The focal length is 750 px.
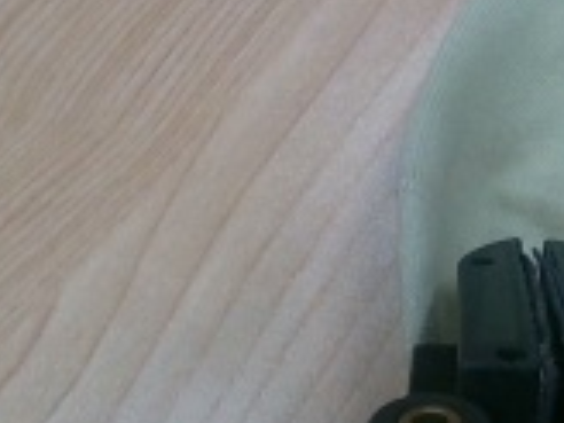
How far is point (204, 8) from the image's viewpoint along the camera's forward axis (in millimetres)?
158

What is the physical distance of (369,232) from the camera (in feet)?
0.400

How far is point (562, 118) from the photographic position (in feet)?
0.356

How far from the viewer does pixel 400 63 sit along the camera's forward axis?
139 millimetres

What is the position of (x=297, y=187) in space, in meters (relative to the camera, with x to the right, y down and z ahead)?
(0.003, -0.004, 0.132)

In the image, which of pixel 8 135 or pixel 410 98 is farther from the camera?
pixel 8 135

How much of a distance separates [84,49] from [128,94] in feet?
0.052

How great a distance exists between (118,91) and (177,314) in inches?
1.92

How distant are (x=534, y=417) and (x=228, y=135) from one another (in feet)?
0.279

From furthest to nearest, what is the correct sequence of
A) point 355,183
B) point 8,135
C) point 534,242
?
point 8,135 > point 355,183 > point 534,242

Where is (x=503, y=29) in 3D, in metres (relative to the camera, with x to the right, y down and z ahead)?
(0.035, -0.029, 0.118)

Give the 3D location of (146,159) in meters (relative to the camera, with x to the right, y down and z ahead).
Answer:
(-0.023, -0.009, 0.143)

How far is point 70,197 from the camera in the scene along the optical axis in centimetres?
14.3

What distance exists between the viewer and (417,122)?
11.2 centimetres

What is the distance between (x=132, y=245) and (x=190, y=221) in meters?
0.010

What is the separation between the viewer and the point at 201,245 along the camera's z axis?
13.1cm

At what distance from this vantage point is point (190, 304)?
126 millimetres

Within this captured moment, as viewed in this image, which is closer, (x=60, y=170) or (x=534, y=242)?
(x=534, y=242)

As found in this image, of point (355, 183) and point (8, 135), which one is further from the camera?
point (8, 135)

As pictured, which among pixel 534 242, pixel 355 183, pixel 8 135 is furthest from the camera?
pixel 8 135

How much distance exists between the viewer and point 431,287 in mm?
102

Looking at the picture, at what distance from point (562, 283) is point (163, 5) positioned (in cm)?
10.6
